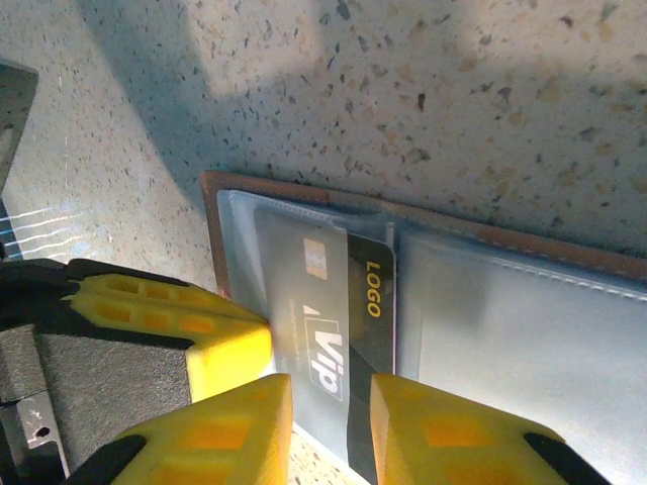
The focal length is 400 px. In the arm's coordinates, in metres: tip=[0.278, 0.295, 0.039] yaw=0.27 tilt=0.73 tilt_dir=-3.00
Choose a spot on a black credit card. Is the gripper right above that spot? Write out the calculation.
Black credit card: pixel (369, 303)
Going straight down, the gripper lands at: (384, 349)
Gap right in the image: about -0.005 m
Gap up in the image: about 0.013 m
Image right, in the arm's axes = (cos(yaw), sin(yaw)) = (cos(0.27), sin(0.27)) = (0.964, 0.267)
Image up, in the arm's axes = (-sin(yaw), cos(yaw)) = (-0.267, 0.964)
Move = gap right * image right + gap up * image up = -0.005 * (0.964, 0.267) + 0.013 * (-0.267, 0.964) = (-0.008, 0.011) m
Goal = tip + move = (0.278, 0.295) + (-0.008, 0.011) = (0.270, 0.306) m
Distance to move = sqrt((-0.008)^2 + 0.011^2) = 0.014 m
Lined up (within 0.02 m)? 0.014 < 0.02, so yes
